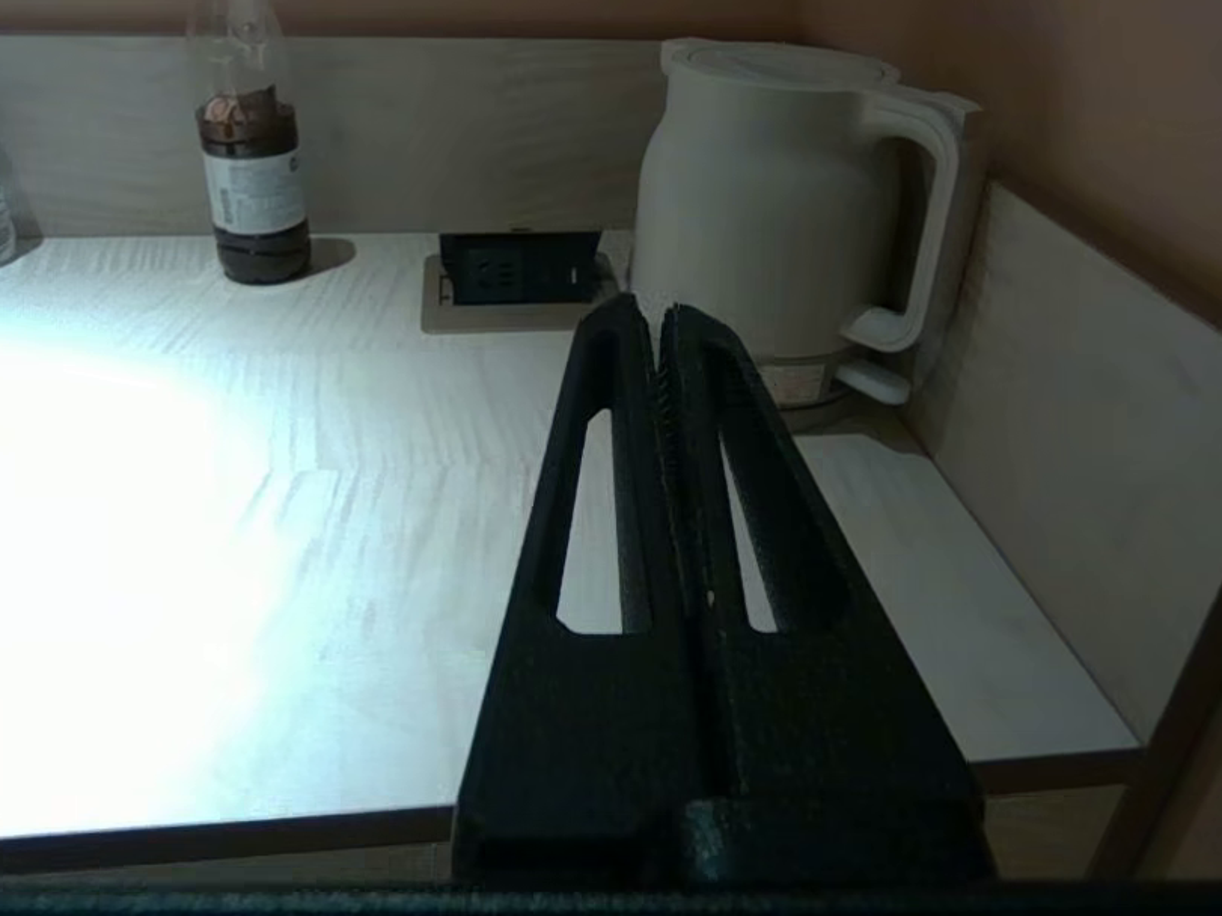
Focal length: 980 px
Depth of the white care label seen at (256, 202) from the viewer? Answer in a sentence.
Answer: In camera coordinates, the white care label seen at (256, 202) has a depth of 65.3 centimetres.
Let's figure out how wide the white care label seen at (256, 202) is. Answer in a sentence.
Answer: The white care label seen at (256, 202) is approximately 6.1 centimetres in width.
